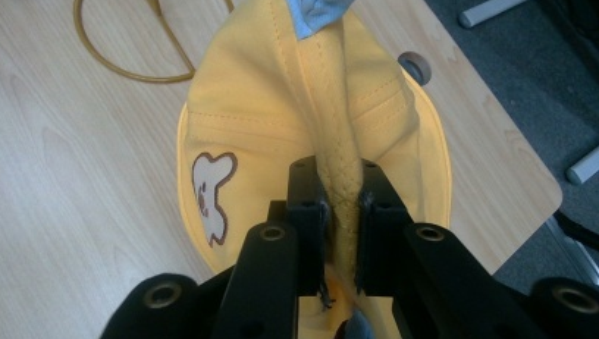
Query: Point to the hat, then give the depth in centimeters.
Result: (313, 119), 9.5 cm
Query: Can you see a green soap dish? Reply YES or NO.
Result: NO
